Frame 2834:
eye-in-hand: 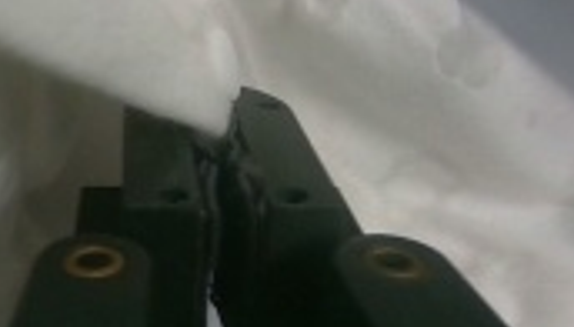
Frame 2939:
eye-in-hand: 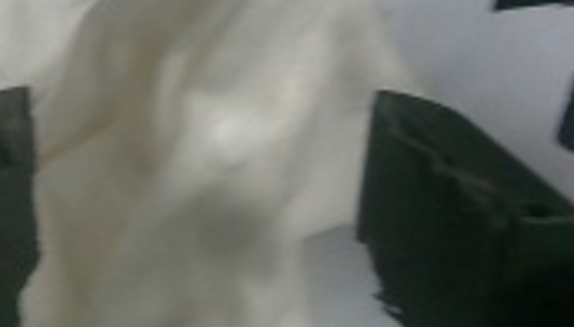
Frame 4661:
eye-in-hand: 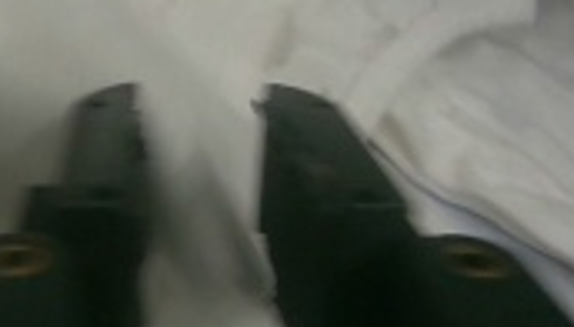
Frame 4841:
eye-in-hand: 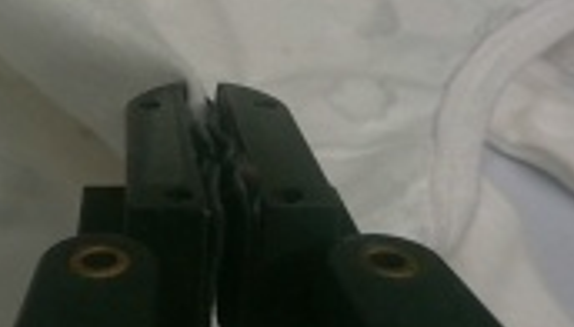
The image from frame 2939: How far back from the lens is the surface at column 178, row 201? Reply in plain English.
Close to 104 mm.
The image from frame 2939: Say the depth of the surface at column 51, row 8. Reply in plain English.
Looks like 204 mm.
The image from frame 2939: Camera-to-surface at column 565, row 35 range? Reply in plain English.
407 mm from the camera.
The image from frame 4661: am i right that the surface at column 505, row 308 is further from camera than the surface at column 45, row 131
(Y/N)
N.
